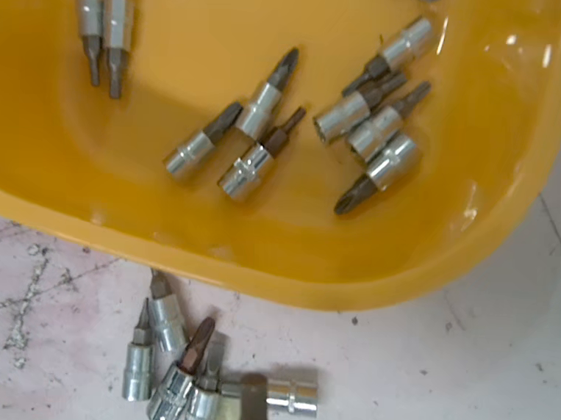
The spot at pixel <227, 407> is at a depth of 18.0 cm.
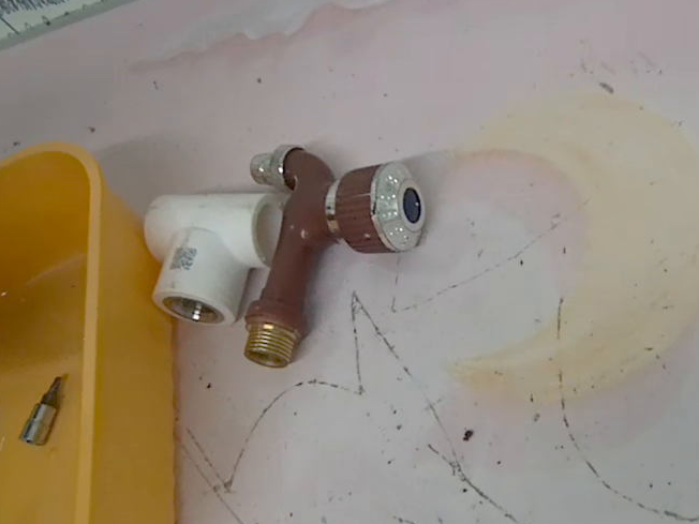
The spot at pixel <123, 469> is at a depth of 30.6 cm.
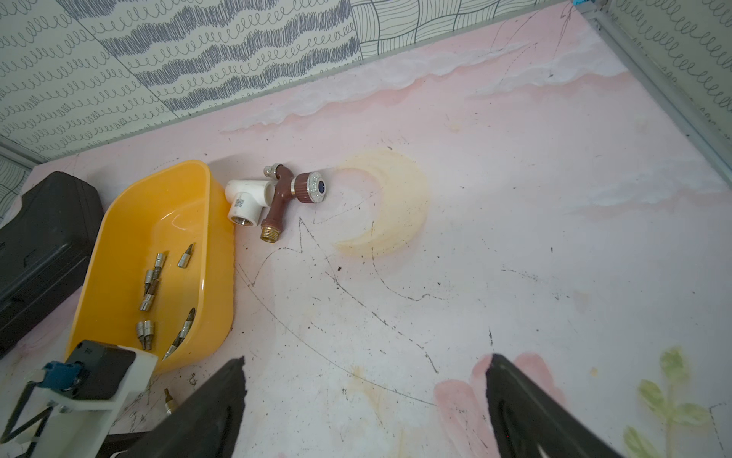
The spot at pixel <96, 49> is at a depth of 43.0 cm.
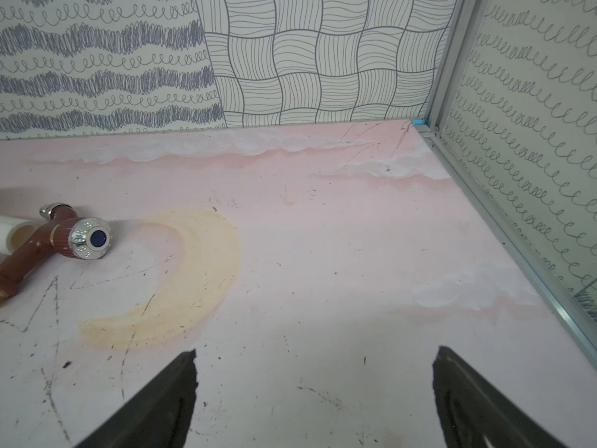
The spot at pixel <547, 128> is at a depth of 27.1 cm.
